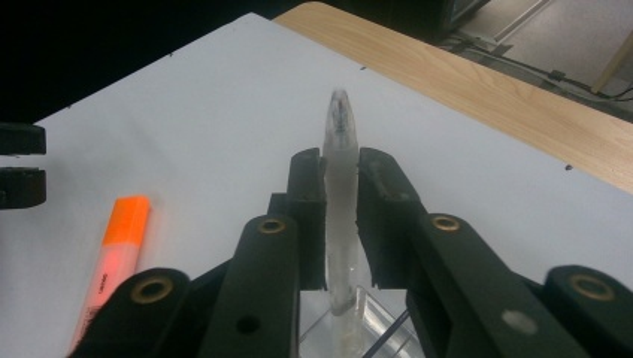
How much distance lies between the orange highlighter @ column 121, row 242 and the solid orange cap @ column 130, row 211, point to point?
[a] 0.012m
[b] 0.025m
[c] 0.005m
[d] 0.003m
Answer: [b] 0.025m
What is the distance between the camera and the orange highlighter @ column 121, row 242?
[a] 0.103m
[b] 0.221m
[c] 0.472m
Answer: [b] 0.221m
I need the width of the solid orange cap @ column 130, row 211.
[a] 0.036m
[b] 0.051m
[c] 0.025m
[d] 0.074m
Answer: [c] 0.025m
